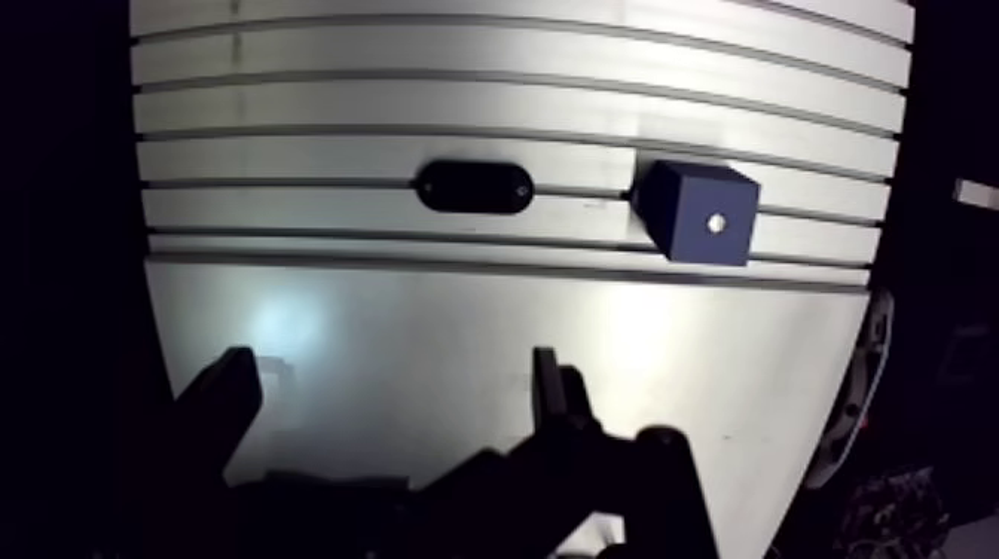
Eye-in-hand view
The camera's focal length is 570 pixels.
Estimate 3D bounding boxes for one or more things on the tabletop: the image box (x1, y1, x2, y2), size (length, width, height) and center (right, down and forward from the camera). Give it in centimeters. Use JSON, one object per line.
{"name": "dark blue cube", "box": [632, 161, 760, 266], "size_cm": [9.3, 8.0, 6.7], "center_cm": [17.1, -6.5, 48.2]}

